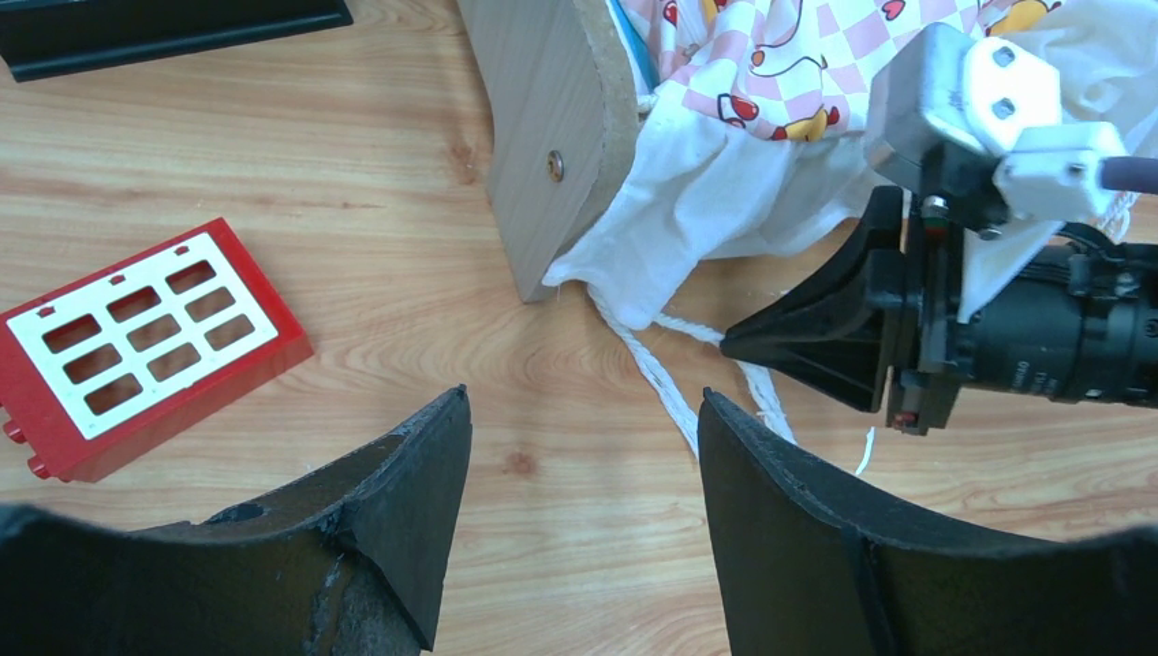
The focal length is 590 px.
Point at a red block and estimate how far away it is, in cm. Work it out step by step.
Position in the image: (150, 342)
Edge pixels: (92, 275), (182, 430)
Size in the image = √((182 − 92)² + (430 − 275)²) = 179 px
Real size ≈ 6.8 cm
Distance from the camera = focal length × real size ÷ size in the image = 590 × 6.8 ÷ 179 = 22.4 cm
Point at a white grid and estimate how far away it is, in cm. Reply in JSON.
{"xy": [86, 301], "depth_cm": 22.2}
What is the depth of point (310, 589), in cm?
6.1
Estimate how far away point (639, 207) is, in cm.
23.6
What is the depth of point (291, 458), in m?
0.257
